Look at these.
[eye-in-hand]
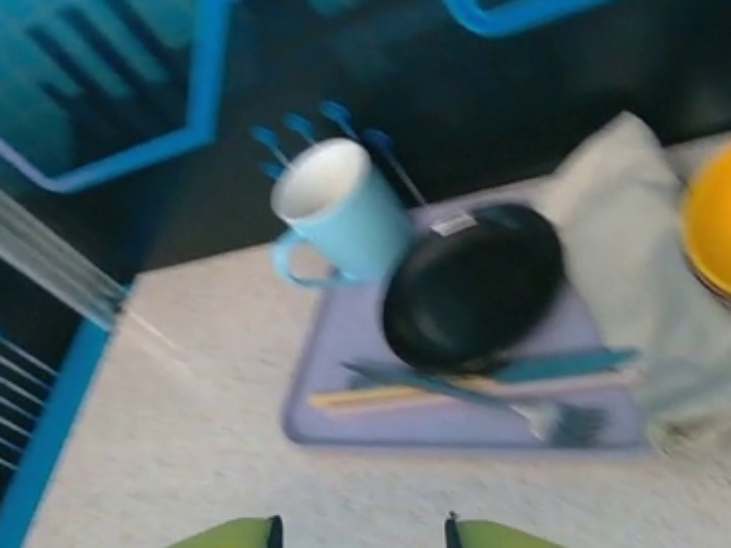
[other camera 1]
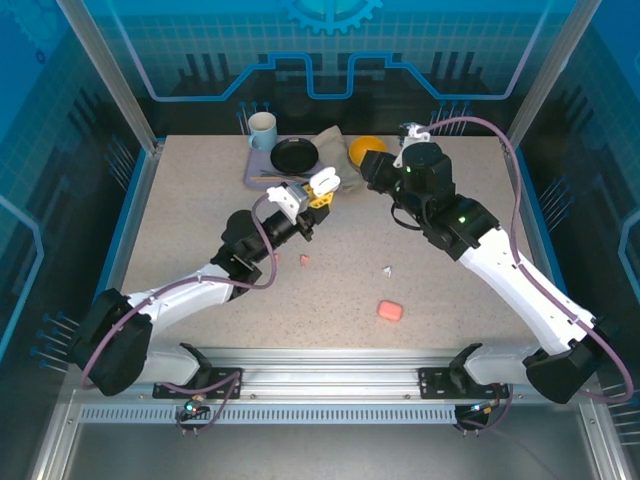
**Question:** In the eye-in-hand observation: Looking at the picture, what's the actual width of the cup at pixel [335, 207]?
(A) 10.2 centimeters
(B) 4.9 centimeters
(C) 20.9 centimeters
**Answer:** A

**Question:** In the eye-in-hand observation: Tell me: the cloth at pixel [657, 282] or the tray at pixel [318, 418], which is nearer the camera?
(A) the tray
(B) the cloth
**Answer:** B

